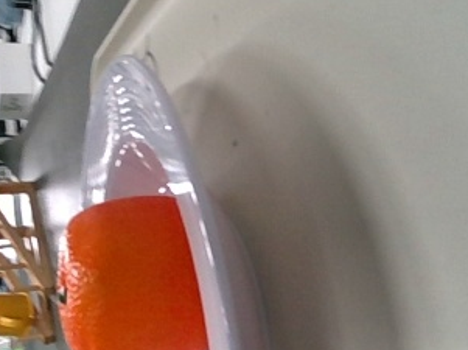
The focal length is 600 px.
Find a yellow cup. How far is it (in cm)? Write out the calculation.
Location: (5, 313)
Opposite edges: (6, 293), (6, 335)
Size in pixels = 335 - 293 = 42 px
Actual size ≈ 6.8 cm
Distance = focal length * actual size / size in pixels = 600 * 6.8 / 42 = 97.1 cm
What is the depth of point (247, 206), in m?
0.21
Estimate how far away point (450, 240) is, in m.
0.12
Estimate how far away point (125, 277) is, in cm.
20.5
